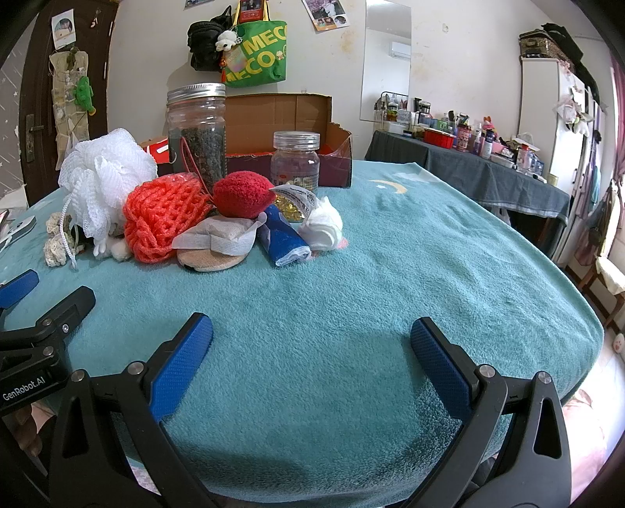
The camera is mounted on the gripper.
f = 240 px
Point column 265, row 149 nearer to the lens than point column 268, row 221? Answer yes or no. No.
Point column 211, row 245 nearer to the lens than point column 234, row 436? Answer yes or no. No.
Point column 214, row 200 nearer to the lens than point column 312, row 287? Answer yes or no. No.
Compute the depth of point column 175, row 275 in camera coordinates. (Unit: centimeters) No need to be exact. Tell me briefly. From the viewpoint of this photo, point column 175, row 275 is 14 cm away.
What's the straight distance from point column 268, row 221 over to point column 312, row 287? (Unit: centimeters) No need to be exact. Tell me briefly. The distance separating point column 268, row 221 and point column 312, row 287 is roughly 6 cm.
